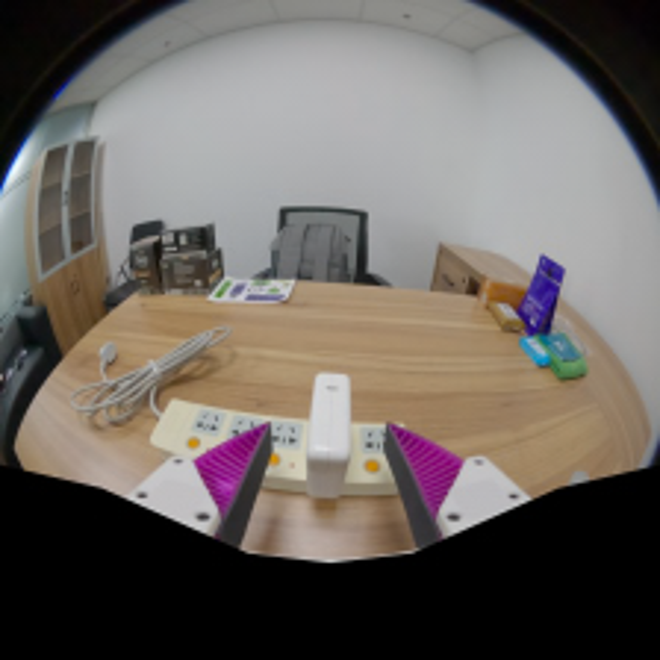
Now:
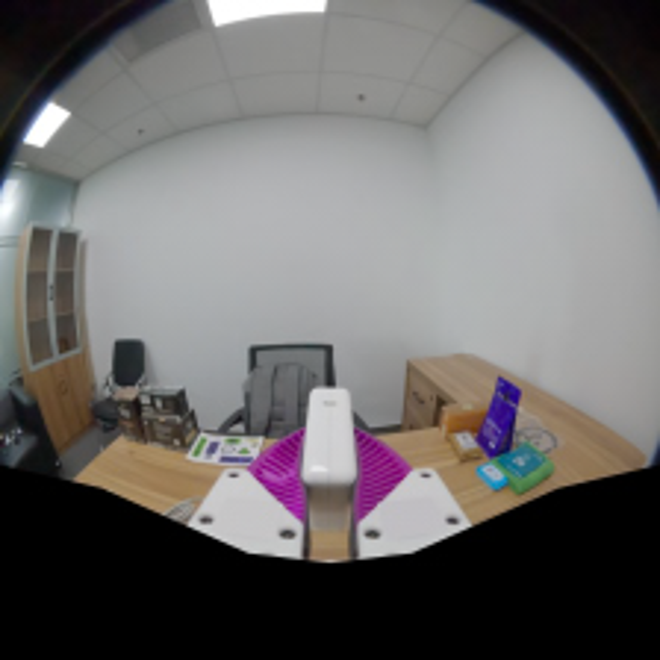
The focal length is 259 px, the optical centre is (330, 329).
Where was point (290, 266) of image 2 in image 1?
[325, 140]
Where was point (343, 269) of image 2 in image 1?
[381, 148]
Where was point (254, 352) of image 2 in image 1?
[284, 213]
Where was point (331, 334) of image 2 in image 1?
[365, 207]
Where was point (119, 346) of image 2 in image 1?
[137, 230]
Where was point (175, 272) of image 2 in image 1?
[202, 149]
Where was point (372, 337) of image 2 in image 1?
[405, 218]
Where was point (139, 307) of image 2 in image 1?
[161, 188]
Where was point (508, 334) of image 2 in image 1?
[541, 243]
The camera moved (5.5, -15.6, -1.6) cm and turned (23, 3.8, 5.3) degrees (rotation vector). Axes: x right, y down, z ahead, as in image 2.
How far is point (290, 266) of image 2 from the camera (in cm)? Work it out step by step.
In image 1: (325, 140)
Lens distortion: too large to triangulate
Depth by eye ≈ 164.3 cm
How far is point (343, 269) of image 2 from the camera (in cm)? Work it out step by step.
In image 1: (381, 148)
Lens distortion: too large to triangulate
Depth by eye ≈ 167.9 cm
